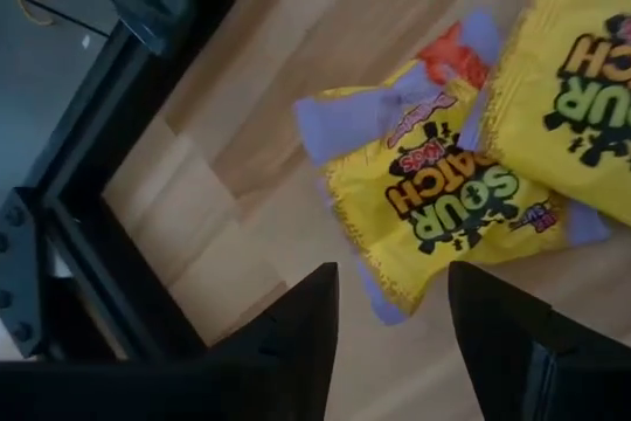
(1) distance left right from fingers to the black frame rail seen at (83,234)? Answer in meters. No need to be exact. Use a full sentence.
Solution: Measured left/right from the fingertips, the black frame rail seen at (83,234) sits 0.13 m to the left.
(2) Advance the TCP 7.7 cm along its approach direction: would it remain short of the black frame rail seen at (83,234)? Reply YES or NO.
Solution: NO
